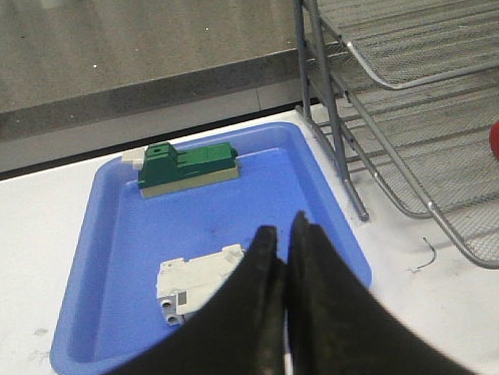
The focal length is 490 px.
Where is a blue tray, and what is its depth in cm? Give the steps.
Position in the image: (111, 320)
Edges: (68, 280), (331, 192)
Size in the image = sqrt((331 - 68)^2 + (280 - 192)^2) = 277 px
True size: about 26.2 cm
Distance from the camera = focal length * true size / size in the image = 490 * 26.2 / 277 = 46.3 cm
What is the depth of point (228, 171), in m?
0.600
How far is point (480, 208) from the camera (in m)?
0.497
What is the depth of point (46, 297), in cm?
47.8
